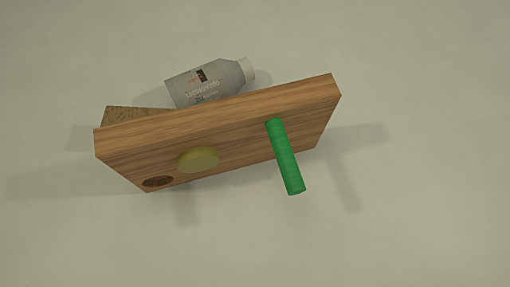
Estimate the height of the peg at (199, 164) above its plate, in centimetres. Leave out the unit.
1
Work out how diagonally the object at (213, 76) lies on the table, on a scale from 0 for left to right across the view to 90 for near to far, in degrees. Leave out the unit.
27
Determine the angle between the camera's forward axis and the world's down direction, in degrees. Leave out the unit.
23
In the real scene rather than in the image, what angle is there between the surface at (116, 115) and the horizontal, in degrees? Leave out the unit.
0
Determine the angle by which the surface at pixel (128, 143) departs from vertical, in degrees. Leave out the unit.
90
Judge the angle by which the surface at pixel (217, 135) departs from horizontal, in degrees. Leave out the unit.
90
